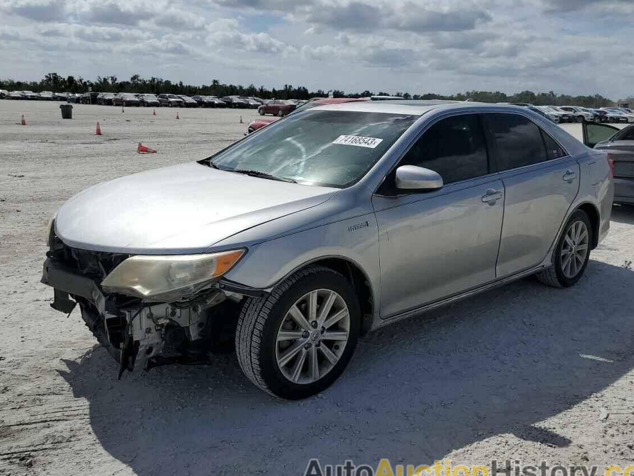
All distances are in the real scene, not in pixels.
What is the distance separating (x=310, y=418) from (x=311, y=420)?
21 mm

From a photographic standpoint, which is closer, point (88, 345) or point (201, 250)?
point (201, 250)

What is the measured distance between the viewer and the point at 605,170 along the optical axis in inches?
240

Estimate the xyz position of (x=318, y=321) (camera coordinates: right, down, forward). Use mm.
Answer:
(10, 492, 3723)

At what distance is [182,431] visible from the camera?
11.3 feet

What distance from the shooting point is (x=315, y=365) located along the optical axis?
12.4 feet

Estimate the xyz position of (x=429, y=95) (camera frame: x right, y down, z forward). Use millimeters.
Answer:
(1732, -2193, 9659)

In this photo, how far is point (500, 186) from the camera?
484 cm

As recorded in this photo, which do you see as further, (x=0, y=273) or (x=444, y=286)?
(x=0, y=273)

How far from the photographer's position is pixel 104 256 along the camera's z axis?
3.60m

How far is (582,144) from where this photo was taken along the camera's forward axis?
6054 millimetres

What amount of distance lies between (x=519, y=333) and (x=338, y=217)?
205 centimetres

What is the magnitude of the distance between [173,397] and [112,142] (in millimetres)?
17990

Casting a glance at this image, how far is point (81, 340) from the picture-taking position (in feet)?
15.0

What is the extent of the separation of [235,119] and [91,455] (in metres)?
40.7

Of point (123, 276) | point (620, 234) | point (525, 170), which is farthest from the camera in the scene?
point (620, 234)

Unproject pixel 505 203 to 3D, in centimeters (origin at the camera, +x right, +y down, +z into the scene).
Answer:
(146, -27, 485)

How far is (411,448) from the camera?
10.9ft

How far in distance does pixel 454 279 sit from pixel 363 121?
4.40ft

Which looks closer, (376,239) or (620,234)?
(376,239)

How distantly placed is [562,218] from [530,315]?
95 centimetres

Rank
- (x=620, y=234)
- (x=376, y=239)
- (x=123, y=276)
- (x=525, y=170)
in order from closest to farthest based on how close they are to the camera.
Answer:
(x=123, y=276) → (x=376, y=239) → (x=525, y=170) → (x=620, y=234)

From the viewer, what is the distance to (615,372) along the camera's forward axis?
4250 mm
